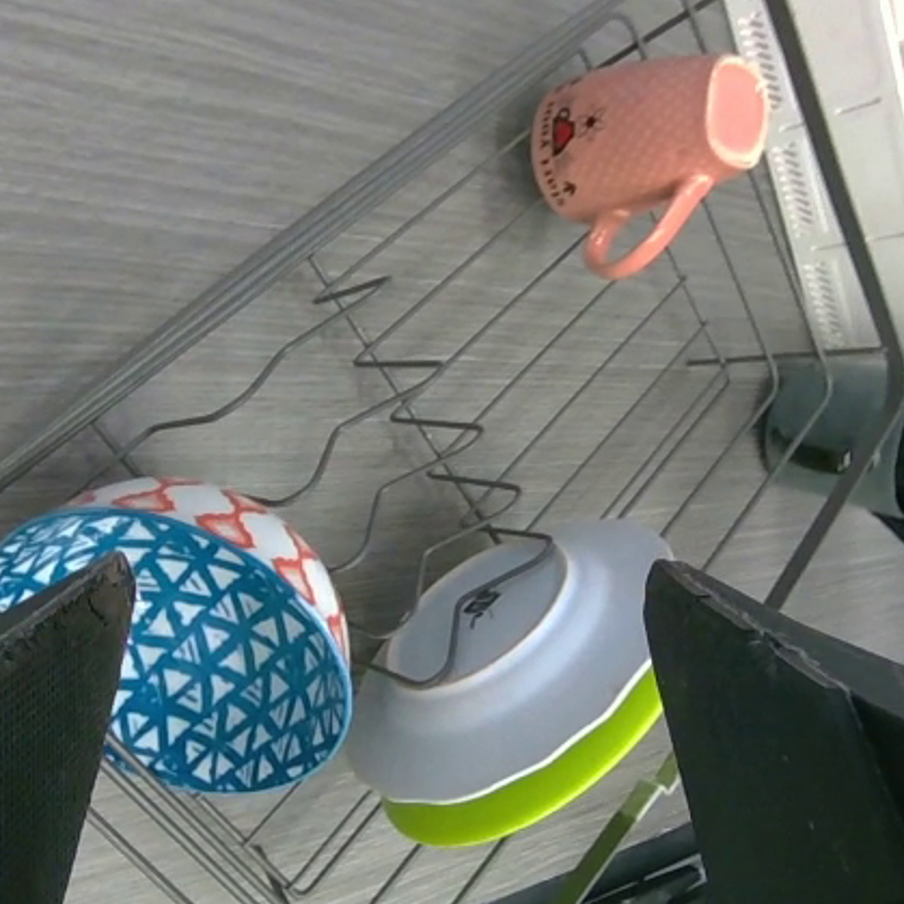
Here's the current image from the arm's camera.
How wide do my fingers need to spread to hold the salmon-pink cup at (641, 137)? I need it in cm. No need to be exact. About 7 centimeters.
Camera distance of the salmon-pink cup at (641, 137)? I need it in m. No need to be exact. About 0.35 meters.
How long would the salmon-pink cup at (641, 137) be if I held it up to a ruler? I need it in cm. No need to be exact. About 10 centimeters.
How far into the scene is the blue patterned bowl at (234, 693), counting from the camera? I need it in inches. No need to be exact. About 12 inches.
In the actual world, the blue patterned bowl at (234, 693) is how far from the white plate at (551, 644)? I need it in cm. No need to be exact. About 11 centimeters.
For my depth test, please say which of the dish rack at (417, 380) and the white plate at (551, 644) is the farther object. The dish rack.
